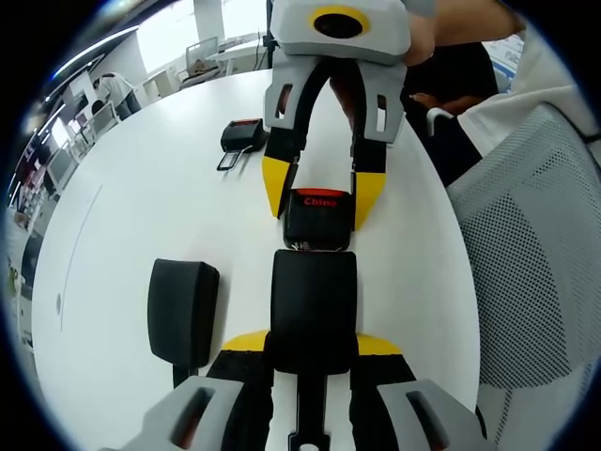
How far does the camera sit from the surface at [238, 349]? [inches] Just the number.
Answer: 3.2
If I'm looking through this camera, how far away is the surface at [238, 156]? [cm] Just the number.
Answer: 19.6
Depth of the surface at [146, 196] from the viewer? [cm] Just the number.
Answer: 18.5
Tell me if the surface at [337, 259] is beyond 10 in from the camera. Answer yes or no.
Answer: No
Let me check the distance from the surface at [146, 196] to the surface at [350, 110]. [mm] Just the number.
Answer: 249
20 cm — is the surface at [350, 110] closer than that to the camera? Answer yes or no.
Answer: Yes
